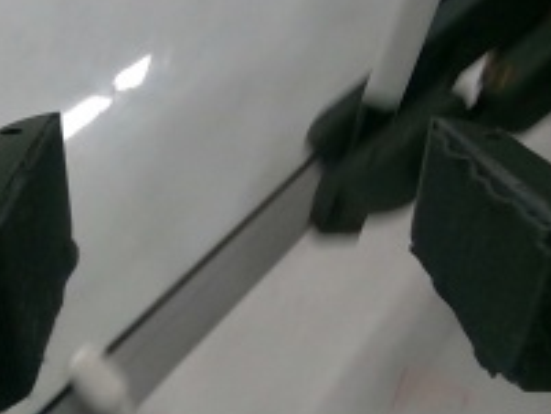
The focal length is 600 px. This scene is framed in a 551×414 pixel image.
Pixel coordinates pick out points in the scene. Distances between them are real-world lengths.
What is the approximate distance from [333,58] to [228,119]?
69mm

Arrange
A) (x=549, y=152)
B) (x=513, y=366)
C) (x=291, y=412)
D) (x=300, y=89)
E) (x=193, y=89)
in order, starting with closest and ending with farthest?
(x=513, y=366)
(x=291, y=412)
(x=193, y=89)
(x=300, y=89)
(x=549, y=152)

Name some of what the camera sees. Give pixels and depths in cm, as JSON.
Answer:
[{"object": "small white cap", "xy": [100, 382], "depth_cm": 19.0}]

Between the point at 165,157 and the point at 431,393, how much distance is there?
133mm

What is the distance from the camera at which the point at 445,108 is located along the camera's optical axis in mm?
168

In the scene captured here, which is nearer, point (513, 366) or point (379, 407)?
point (513, 366)

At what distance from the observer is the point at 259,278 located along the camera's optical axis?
26.0 centimetres

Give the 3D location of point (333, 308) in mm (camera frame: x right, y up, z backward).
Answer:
(23, -42, -249)

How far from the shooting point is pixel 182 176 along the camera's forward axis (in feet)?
0.76

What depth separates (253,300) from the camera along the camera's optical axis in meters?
0.25

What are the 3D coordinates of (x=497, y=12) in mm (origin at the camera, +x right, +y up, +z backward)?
(64, 57, -182)

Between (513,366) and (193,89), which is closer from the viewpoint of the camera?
(513,366)

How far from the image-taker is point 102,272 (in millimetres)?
205

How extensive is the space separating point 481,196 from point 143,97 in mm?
162

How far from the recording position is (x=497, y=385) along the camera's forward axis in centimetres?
22.7

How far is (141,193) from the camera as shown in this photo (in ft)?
0.72

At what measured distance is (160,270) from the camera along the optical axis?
0.710 ft

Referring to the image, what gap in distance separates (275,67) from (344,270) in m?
0.10
